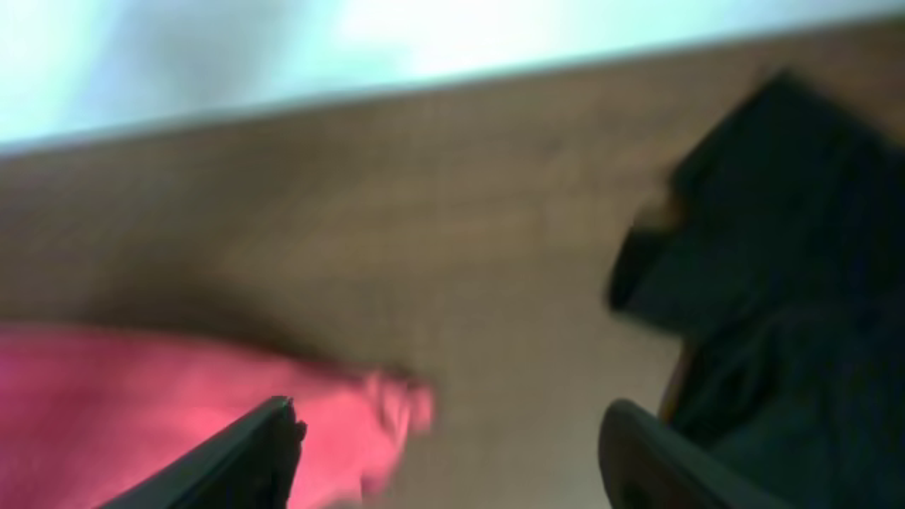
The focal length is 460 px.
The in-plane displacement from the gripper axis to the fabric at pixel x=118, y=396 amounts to 0.189 m left and 0.111 m down.
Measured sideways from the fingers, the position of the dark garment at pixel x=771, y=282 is 0.209 m right.
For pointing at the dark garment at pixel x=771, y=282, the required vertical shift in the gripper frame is down.
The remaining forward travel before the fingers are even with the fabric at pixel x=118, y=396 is 0.129 m.
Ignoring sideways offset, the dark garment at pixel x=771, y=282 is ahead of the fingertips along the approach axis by 0.191 m.
